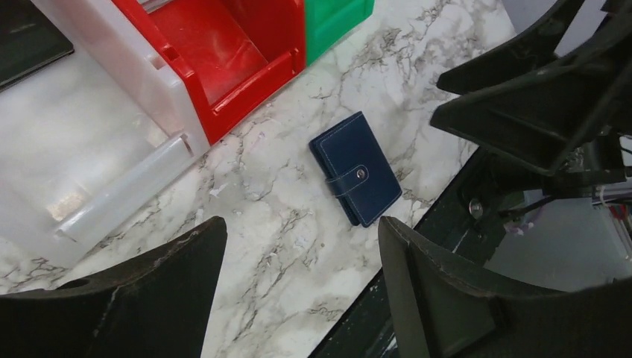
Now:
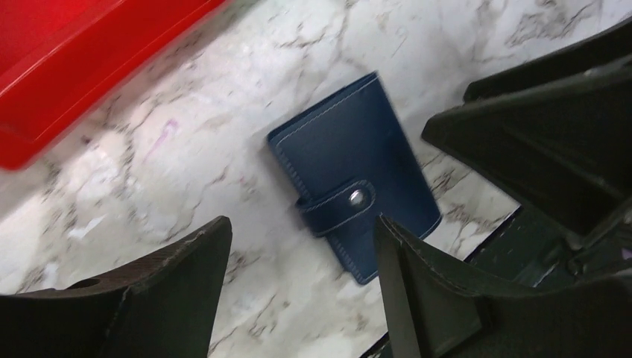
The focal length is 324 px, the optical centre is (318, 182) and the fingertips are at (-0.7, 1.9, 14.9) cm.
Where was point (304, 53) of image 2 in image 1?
[323, 102]
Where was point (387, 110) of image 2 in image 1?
[369, 131]
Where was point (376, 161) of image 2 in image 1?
[366, 156]
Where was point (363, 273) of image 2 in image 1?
[364, 218]
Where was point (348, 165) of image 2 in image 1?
[354, 156]
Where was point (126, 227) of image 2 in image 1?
[238, 190]
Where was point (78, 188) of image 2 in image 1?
[216, 166]
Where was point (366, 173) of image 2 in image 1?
[363, 161]
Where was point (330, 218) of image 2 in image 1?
[346, 185]
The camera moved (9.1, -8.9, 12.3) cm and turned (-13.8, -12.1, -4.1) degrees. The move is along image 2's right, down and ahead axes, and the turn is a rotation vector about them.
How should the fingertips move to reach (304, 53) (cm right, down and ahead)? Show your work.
Match in image 1: (323, 102)
Lens distortion: small
With the camera's turn undone = (323, 102) rotated by (13.8, 12.1, 4.1) degrees = (407, 11)
Shift in x = 407 - 304 = 103 px
Pixels from centre = 407 - 318 = 89 px
Depth = (focal length × move right - pixels from centre × move ahead) / shift = (324 × 9.1 - 89 × 12.3) / 103 = (2948.4 - 1094.7) / 103 = 1853.7 / 103 = 18.0 cm
Right of the camera = (x - centre x) × depth / focal length = (304 - 318) × 18.0 / 324 = -0.8 cm
Down from the camera = (y - centre y) × depth / focal length = (53 - 182) × 18.0 / 324 = -7.2 cm
From the fingertips = (right, down, depth) - fingertips = (-0.8, -7.2, 18.0) - (-0.7, 1.9, 14.9) = (-0.1, -9.1, 3.1) cm
Between the fingers? no
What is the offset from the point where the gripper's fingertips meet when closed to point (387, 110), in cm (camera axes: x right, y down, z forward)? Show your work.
Match in image 1: (369, 131)
Lens distortion: small
With the camera's turn undone = (369, 131) rotated by (13.8, 12.1, 4.1) degrees = (457, 47)
Shift in x = 457 - 387 = 70 px
Pixels from centre = 457 - 318 = 139 px
Depth = (focal length × move right - pixels from centre × move ahead) / shift = (324 × 9.1 - 139 × 12.3) / 70 = (2948.4 - 1709.7) / 70 = 1238.7 / 70 = 17.7 cm
Right of the camera = (x - centre x) × depth / focal length = (387 - 318) × 17.7 / 324 = 3.8 cm
Down from the camera = (y - centre y) × depth / focal length = (110 - 182) × 17.7 / 324 = -3.9 cm
From the fingertips = (right, down, depth) - fingertips = (3.8, -3.9, 17.7) - (-0.7, 1.9, 14.9) = (4.5, -5.8, 2.8) cm
Between the fingers? no
